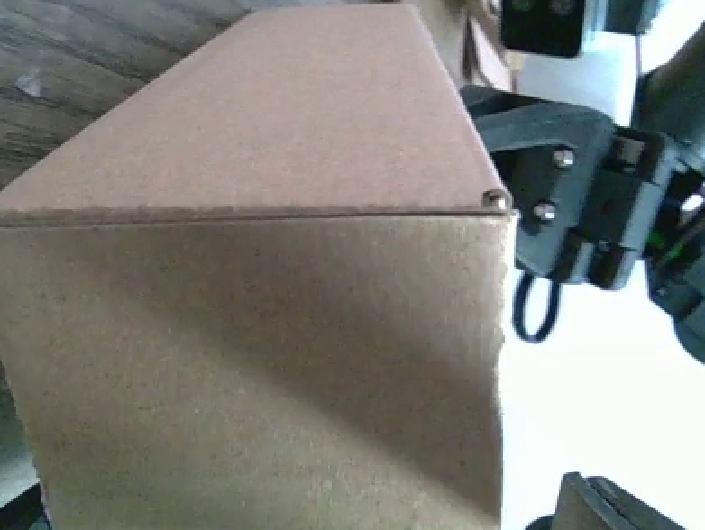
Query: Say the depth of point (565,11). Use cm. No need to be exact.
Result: Close to 28 cm.
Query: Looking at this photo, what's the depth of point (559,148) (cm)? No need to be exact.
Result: Looks like 27 cm.
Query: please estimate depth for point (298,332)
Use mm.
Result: Approximately 66 mm.
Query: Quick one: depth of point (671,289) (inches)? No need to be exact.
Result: Approximately 13 in.
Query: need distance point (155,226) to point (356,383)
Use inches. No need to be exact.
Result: Around 1 in.
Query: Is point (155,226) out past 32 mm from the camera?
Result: Yes.
